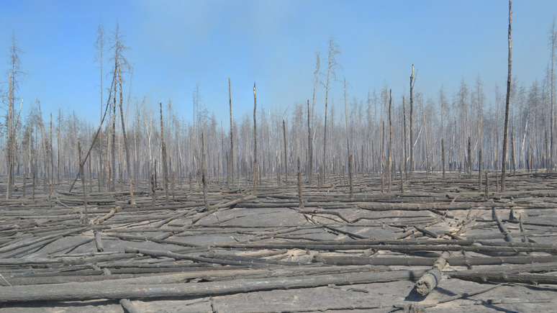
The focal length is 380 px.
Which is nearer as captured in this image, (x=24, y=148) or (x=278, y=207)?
(x=278, y=207)

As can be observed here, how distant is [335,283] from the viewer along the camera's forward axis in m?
4.45

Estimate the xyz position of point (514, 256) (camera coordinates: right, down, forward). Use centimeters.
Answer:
(326, 139, 533)

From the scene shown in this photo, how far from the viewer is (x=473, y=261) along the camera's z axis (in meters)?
5.11

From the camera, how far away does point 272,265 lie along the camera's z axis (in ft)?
16.8

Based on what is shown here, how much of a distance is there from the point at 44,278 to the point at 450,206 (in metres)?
8.79

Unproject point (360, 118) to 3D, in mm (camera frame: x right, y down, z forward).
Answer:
(10526, -4915, 49562)

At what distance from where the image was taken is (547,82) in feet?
115

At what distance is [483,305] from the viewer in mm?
3803

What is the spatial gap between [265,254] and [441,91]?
45.1 meters

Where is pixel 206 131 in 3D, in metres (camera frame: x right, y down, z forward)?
(-9.16, -3.19, 48.69)

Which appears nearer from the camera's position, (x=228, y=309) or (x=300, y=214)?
(x=228, y=309)

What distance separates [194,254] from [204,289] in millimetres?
2259

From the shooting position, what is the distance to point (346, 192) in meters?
14.3

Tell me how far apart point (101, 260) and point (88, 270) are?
75 centimetres

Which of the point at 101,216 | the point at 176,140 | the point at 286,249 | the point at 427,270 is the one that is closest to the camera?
the point at 427,270

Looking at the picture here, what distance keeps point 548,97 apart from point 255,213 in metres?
35.1

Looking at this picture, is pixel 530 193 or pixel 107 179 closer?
pixel 530 193

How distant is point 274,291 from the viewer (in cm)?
441

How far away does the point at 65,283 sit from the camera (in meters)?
4.32

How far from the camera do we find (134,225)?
9555 mm

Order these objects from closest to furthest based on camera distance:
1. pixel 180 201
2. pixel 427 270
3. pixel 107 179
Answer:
pixel 427 270 < pixel 180 201 < pixel 107 179

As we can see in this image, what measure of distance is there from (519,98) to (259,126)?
123 ft
